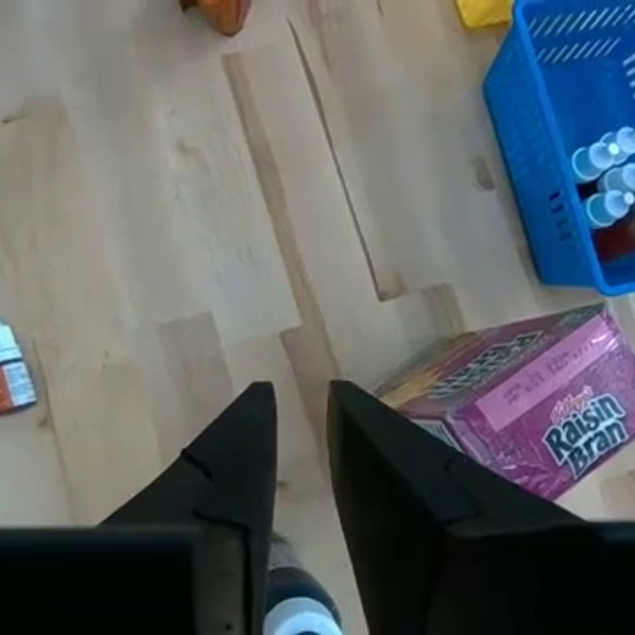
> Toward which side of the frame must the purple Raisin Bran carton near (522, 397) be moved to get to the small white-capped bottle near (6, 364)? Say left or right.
Left
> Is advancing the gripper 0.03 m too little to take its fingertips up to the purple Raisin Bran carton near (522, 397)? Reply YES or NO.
YES
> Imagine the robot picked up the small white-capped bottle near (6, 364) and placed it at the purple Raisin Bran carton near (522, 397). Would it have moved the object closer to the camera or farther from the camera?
Closer
